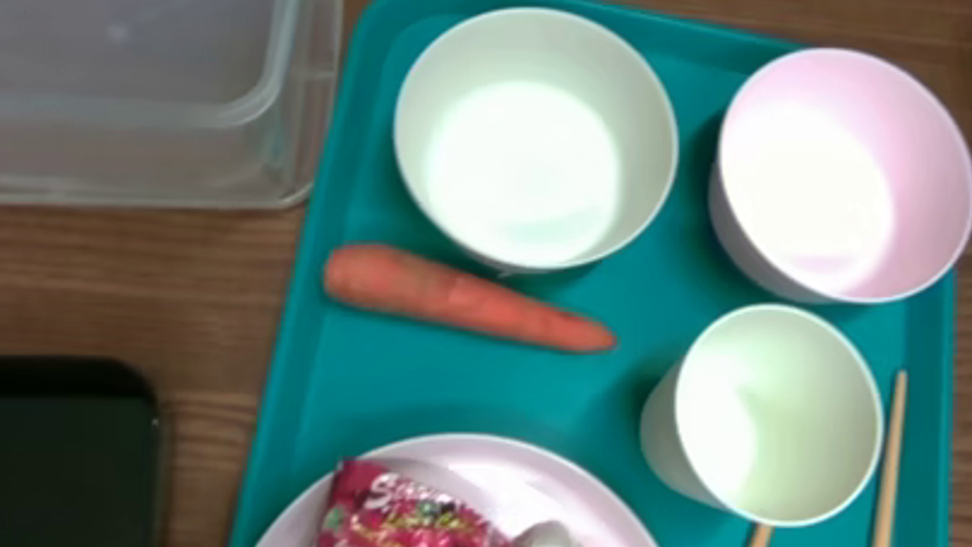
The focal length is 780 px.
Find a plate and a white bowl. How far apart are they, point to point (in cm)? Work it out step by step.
Plate: at (517, 483), depth ≈ 32.6 cm
White bowl: at (534, 133), depth ≈ 36.7 cm
Difference in the image plane ≈ 15.7 cm
Depth difference = 36.7 - 32.6 = 4.1 cm
Total distance = sqrt(difference in the image plane^2 + depth difference^2) = sqrt(15.7^2 + 4.1^2) = 16.2 cm
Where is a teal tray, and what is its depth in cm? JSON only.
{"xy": [378, 377], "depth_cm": 34.2}
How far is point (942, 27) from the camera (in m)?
0.428
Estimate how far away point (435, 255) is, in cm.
35.7
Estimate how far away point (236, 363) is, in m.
0.339
